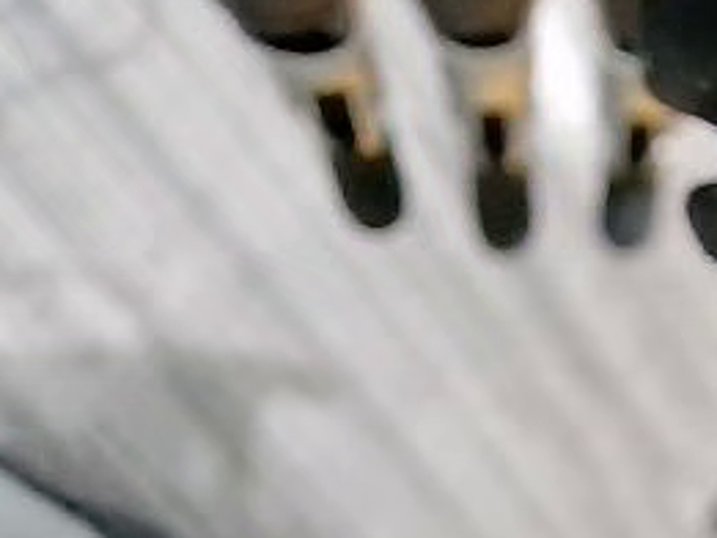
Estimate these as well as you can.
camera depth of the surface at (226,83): 24 in
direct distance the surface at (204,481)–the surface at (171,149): 9 in
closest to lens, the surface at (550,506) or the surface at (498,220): the surface at (498,220)
